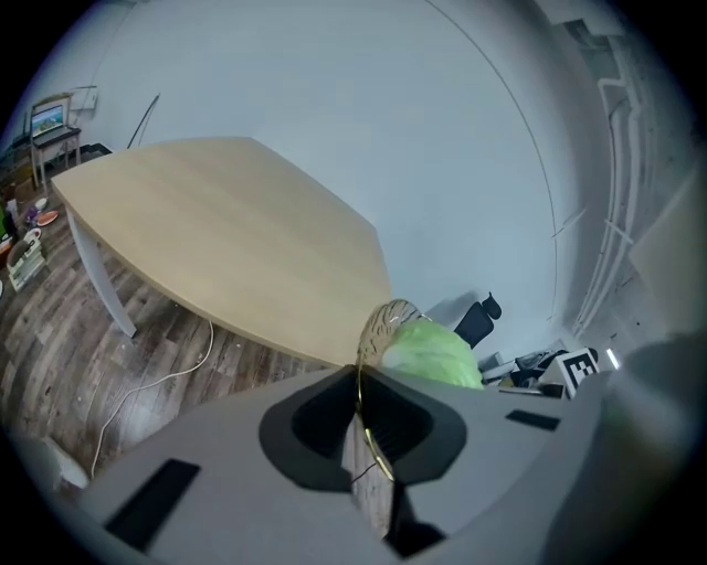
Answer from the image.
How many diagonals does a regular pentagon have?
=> Five
Report the depth value at the table seen at (221,243).
=> About 26.1 centimetres.
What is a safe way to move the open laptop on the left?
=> Close the lid and use both hands
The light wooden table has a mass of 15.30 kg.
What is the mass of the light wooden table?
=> The light wooden table has a mass of 15.30 kg.
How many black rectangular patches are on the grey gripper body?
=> Two
Give the 3D distance separating the table seen at (221,243) and the surface at (478,274).
=> About 188.9 centimetres.
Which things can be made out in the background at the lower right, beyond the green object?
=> A black chair and a black-and-white square marker
